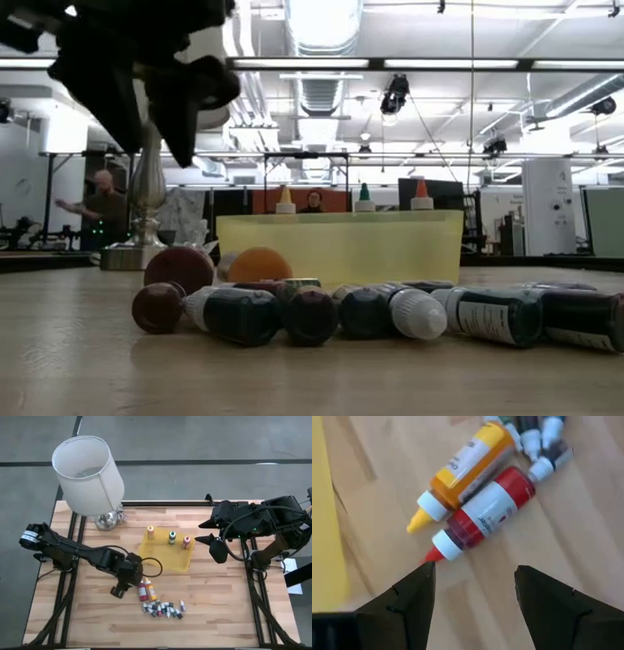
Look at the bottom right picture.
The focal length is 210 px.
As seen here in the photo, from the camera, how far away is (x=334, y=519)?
0.207 metres

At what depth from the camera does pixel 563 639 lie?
6.8 cm

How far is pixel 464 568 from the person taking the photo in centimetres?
20.7

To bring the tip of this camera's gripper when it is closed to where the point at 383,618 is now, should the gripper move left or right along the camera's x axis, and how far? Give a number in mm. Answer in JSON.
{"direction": "left", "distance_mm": 23}

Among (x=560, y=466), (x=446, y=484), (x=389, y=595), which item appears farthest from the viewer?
(x=560, y=466)

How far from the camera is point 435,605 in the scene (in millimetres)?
207

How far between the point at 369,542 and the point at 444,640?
4.85 inches

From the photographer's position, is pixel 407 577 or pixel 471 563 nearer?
pixel 407 577

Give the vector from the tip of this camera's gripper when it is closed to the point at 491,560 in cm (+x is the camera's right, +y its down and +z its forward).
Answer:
(1.8, 0.7, 9.7)

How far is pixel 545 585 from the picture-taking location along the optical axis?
0.080 m

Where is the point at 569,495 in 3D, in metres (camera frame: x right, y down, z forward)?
(0.097, -0.036, 0.206)

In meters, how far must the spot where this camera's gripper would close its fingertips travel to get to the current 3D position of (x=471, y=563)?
0.098

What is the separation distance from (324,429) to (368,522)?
0.347 feet

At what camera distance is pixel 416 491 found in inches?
8.14

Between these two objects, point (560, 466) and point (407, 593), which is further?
point (560, 466)

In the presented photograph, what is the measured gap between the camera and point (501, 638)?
20.7cm

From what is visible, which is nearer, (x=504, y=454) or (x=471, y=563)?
(x=504, y=454)

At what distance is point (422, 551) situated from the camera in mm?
207

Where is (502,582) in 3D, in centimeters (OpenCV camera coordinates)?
(3.3, 4.9, 20.7)

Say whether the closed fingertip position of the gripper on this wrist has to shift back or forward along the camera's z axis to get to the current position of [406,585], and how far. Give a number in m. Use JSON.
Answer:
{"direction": "back", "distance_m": 0.035}

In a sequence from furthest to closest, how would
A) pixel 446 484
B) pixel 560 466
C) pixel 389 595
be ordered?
1. pixel 560 466
2. pixel 446 484
3. pixel 389 595

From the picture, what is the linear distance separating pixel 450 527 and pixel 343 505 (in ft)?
0.381

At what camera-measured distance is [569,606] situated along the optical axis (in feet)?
0.215

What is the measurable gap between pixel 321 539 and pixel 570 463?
259mm

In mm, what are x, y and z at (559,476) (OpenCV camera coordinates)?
(88, -55, 206)

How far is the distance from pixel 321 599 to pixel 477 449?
21.2cm
